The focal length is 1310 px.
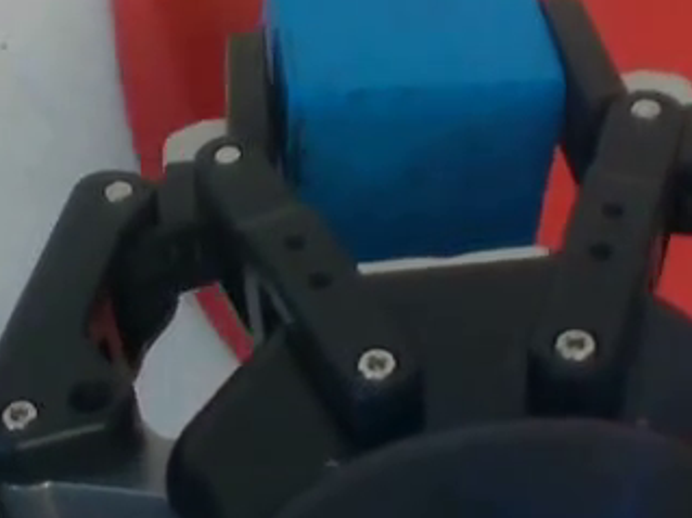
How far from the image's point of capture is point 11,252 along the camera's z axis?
456mm

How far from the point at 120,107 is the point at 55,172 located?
35 mm

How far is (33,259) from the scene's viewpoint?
1.505ft

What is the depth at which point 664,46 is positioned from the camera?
41.4cm

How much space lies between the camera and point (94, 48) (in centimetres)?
40.9

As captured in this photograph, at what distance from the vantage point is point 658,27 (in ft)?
1.346

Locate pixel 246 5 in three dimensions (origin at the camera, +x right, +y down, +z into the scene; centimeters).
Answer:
(-3.0, -7.7, 40.0)

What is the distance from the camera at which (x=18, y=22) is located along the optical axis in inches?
15.89

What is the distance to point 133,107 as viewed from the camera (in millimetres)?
391

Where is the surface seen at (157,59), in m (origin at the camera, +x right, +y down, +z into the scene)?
(-0.055, -0.059, 0.383)

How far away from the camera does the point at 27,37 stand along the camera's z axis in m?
0.407

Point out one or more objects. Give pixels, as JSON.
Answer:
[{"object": "large blue block", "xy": [411, 83]}]
